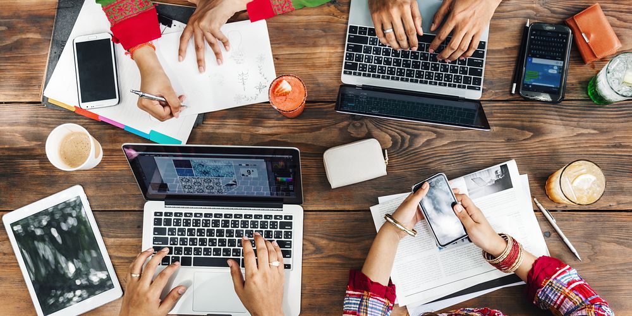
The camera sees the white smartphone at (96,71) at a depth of 95.6 cm.
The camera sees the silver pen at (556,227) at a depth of 91.9 cm.
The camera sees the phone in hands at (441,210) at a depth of 90.1 cm.
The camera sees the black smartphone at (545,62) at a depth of 92.4 cm.
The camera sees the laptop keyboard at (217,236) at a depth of 93.1 cm.
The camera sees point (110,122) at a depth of 95.2 cm.
